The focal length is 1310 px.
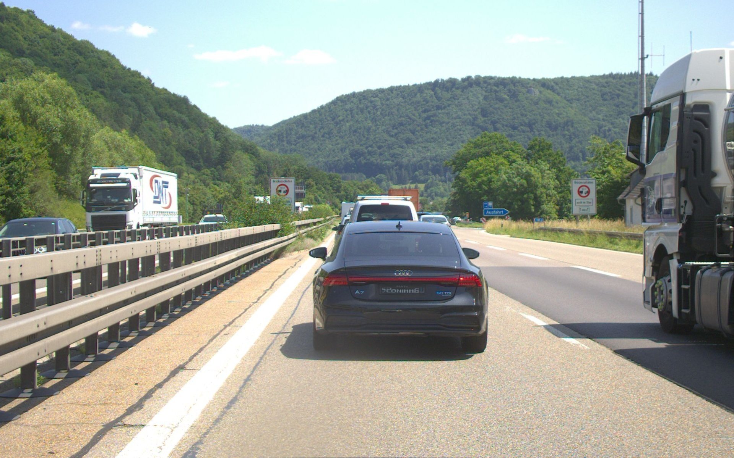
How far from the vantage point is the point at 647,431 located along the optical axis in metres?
9.20

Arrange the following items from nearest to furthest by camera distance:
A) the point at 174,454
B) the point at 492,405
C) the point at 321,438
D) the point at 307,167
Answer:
the point at 174,454
the point at 321,438
the point at 492,405
the point at 307,167

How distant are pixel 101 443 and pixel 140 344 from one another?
6288mm

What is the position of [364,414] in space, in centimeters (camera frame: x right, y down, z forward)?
(0, 140, 973)

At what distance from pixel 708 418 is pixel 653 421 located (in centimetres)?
50

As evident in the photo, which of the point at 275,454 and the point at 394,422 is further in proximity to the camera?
the point at 394,422

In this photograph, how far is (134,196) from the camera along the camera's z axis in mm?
68213

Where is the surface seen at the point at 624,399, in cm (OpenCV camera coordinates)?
(215, 145, 1087)

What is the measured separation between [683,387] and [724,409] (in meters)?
1.24

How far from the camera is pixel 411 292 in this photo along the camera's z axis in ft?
42.5

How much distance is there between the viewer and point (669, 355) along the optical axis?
46.8ft

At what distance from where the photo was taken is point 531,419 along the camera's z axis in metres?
9.66

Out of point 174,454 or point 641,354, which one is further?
point 641,354

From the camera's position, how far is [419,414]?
978cm

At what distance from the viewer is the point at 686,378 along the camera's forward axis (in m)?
12.2

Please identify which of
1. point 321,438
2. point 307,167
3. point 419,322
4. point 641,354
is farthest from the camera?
point 307,167

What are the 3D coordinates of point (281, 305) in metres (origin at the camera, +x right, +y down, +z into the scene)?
(-1.34, 1.30, 21.10)

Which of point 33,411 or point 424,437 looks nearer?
point 424,437

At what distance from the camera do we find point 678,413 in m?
10.1

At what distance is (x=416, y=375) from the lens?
40.1ft

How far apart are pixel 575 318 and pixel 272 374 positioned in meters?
7.89

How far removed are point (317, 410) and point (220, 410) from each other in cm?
74

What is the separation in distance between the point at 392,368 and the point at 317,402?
92.5 inches
